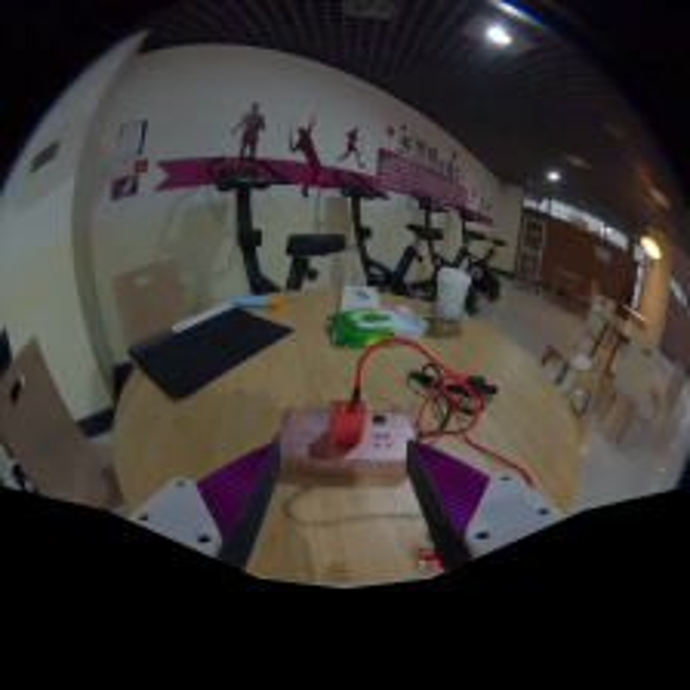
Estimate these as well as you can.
**From pixel (137, 232), how far is pixel (238, 346)?
1: 5.2 feet
2: 8.4 feet**
1: 5.2 feet

**Which is farther away in this picture, pixel (512, 204) or pixel (361, 411)?
1: pixel (361, 411)
2: pixel (512, 204)**
2: pixel (512, 204)

**Answer this for the image: pixel (137, 232) closer to the camera than pixel (272, 229)?
1: Yes
2: No**
1: Yes

**does pixel (217, 204) sit further than 4 feet away from the lens
1: Yes
2: No**
1: Yes

